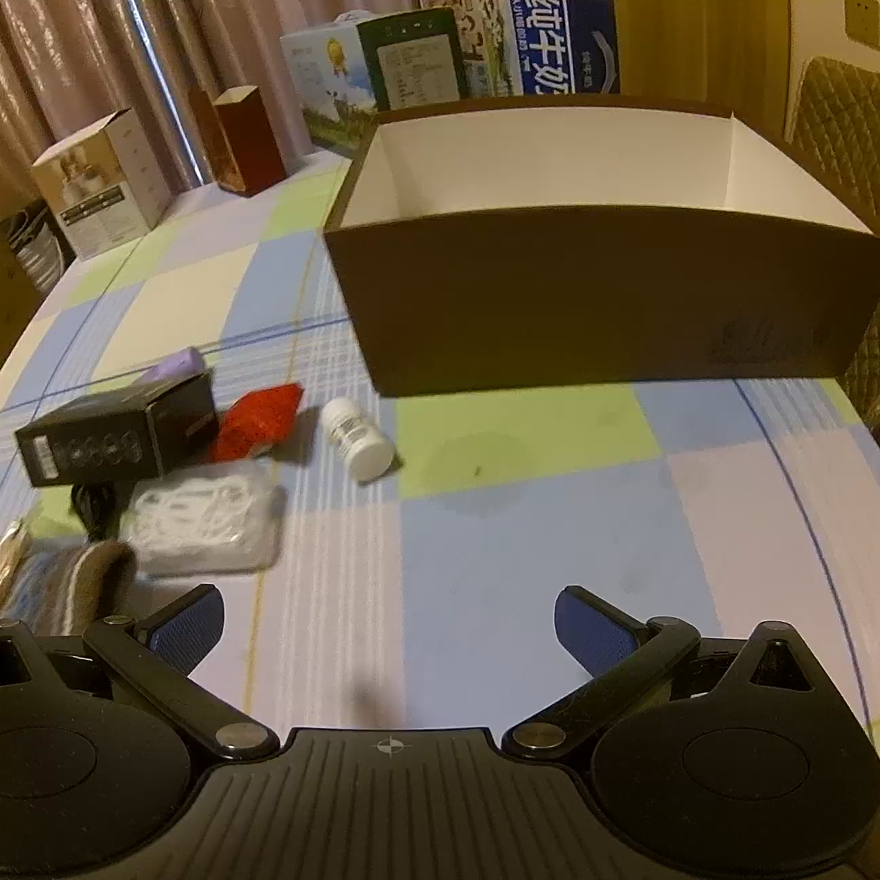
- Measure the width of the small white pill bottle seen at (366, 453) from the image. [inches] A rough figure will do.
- about 1 inch
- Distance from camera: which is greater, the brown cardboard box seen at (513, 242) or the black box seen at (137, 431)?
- the black box
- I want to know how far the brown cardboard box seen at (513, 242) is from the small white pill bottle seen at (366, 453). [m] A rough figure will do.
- about 0.13 metres
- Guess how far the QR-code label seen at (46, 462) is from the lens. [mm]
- about 282 millimetres
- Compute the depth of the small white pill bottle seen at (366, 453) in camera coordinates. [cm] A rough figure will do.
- about 27 centimetres
